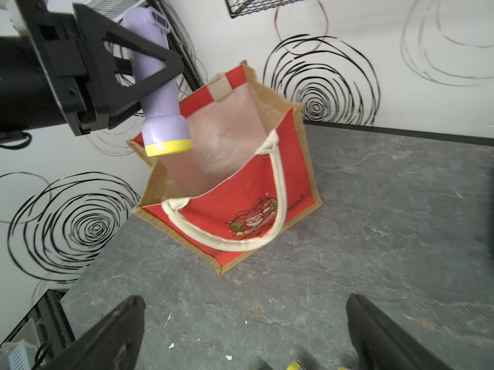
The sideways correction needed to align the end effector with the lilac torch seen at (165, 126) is 8 cm to the left.
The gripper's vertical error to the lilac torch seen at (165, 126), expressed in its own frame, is 5 cm up.
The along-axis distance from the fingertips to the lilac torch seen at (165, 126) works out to 14 cm.
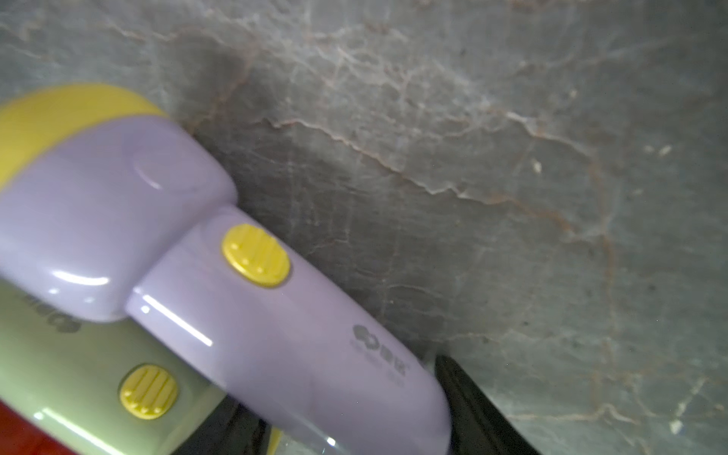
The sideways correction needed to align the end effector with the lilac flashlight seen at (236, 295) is 3 cm to the left.
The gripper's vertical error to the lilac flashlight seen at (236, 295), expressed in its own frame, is 5 cm up.
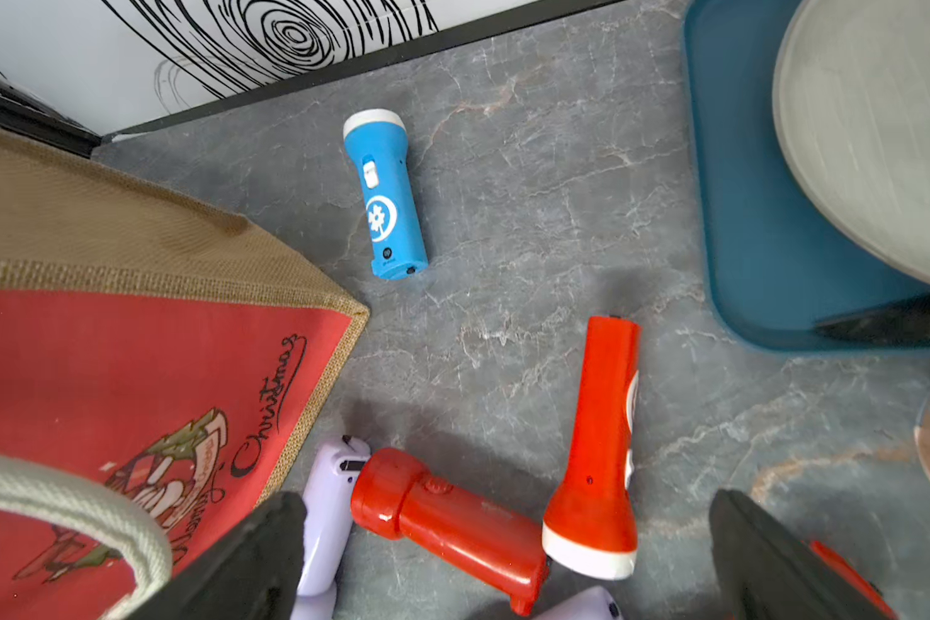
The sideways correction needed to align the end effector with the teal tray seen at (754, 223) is 14 cm to the right.
